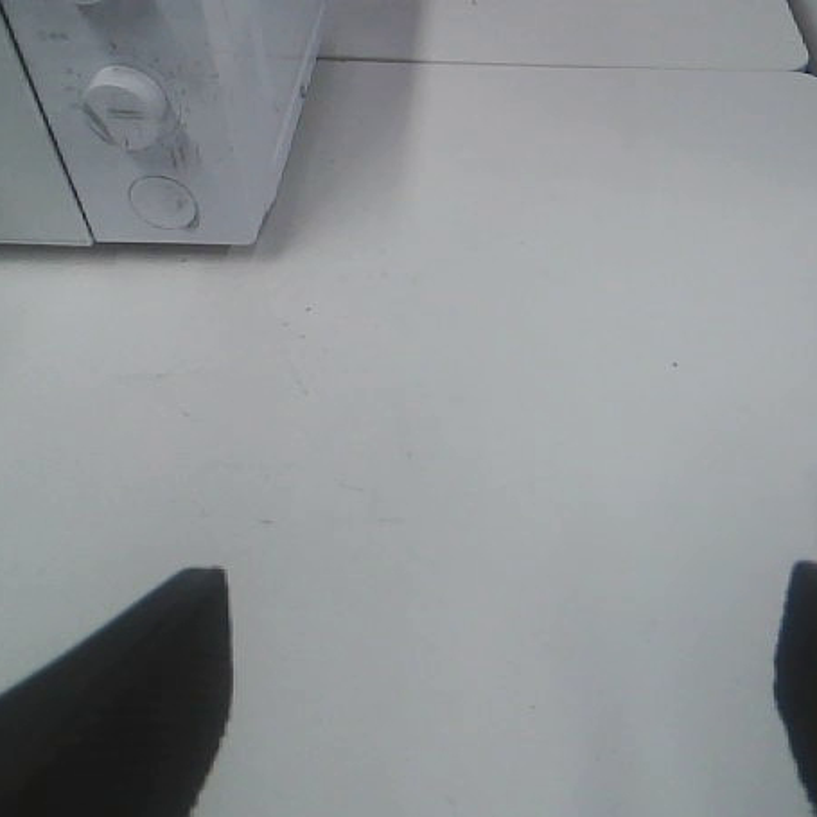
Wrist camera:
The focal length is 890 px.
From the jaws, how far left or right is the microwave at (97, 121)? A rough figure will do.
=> left 19 centimetres
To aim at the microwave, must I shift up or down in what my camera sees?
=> up
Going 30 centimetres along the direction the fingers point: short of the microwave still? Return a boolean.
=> true
